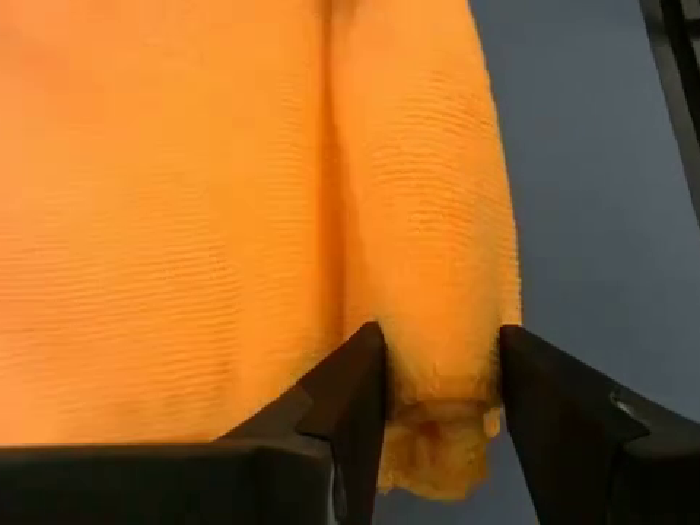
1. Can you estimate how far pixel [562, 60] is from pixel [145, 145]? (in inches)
4.8 inches
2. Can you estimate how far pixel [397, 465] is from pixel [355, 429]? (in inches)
1.5 inches
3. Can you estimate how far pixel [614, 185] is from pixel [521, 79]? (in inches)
1.6 inches
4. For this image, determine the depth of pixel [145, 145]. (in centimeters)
13.0 centimeters
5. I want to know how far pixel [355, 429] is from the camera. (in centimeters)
6.9 centimeters
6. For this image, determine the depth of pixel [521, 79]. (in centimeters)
13.4 centimeters
